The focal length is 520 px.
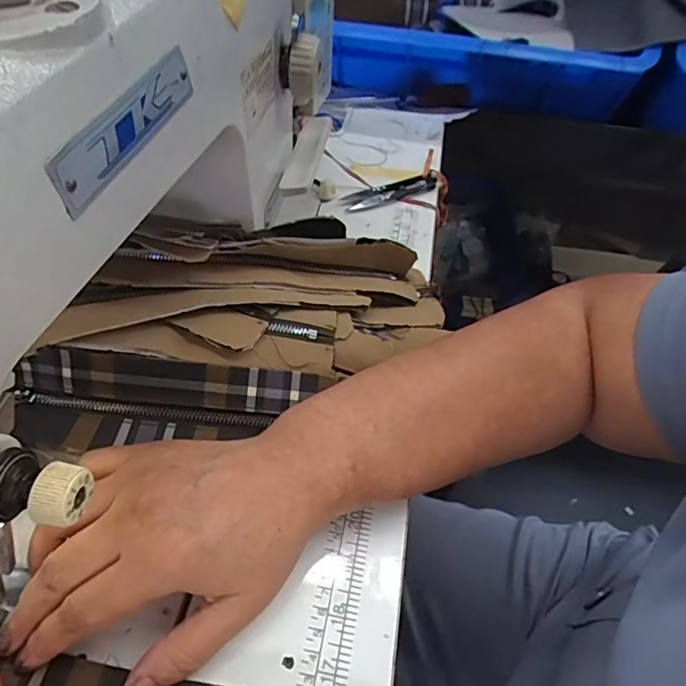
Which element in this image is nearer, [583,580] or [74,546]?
[74,546]

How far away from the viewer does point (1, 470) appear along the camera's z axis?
172mm

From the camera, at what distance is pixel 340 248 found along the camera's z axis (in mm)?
387

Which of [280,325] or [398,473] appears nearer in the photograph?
[398,473]

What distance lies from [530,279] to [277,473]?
868 mm

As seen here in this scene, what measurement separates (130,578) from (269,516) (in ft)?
0.213

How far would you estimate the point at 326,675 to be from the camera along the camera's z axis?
25.1 cm

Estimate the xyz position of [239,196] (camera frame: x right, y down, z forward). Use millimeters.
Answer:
(-72, -101, 363)

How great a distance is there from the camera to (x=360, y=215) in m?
0.485

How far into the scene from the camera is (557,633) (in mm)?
389

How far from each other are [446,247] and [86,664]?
35.22 inches

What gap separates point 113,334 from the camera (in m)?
0.310

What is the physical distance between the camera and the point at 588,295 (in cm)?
32.6

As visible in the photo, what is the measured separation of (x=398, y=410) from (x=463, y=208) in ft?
2.935

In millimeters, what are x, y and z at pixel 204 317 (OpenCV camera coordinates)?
(-84, -16, 321)

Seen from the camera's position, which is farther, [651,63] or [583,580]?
[651,63]

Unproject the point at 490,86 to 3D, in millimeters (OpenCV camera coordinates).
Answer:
(179, -311, 636)

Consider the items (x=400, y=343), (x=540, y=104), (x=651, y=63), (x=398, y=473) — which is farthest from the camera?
(x=540, y=104)

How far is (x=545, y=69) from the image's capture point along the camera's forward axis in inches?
23.03

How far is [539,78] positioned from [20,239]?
0.607 m

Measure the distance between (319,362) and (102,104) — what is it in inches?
7.46

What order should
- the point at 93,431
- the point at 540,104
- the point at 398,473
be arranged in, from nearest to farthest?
the point at 398,473 < the point at 93,431 < the point at 540,104

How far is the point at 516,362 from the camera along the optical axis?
12.12 inches
